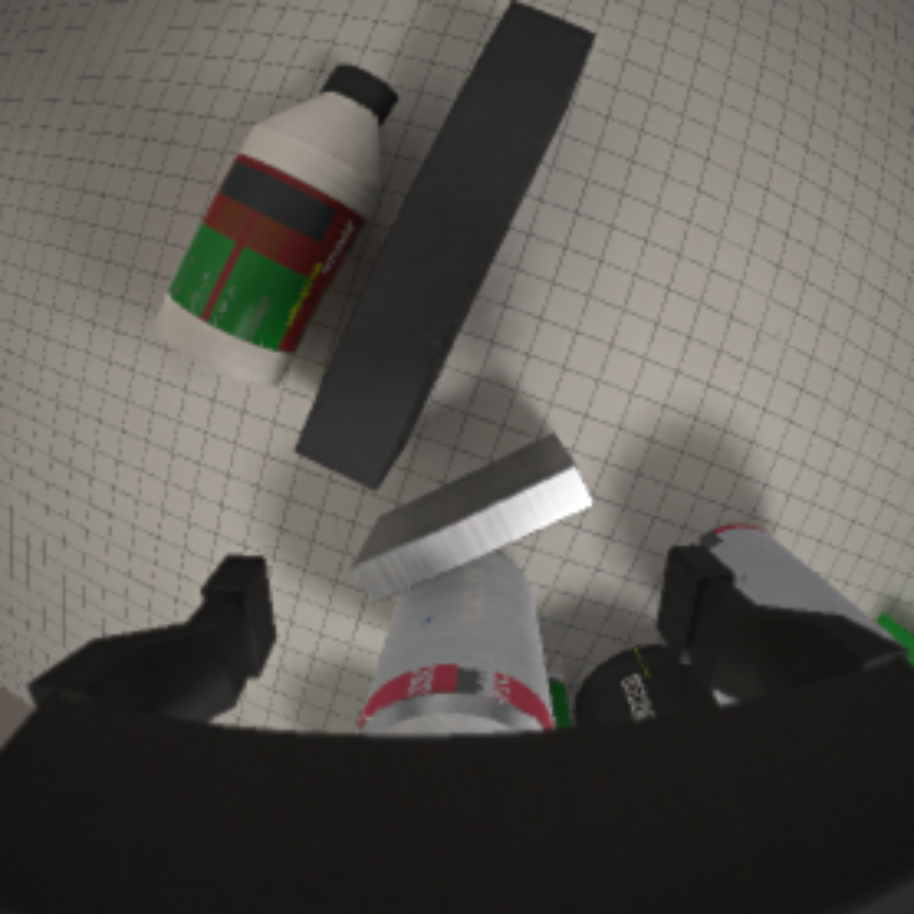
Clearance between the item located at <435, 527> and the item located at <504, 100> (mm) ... 24
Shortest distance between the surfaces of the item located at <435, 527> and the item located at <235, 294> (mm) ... 75
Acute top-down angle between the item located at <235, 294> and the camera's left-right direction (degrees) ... 60
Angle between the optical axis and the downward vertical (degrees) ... 13
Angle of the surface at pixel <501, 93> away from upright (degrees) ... 90
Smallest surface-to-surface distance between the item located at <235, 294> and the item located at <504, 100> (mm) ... 20
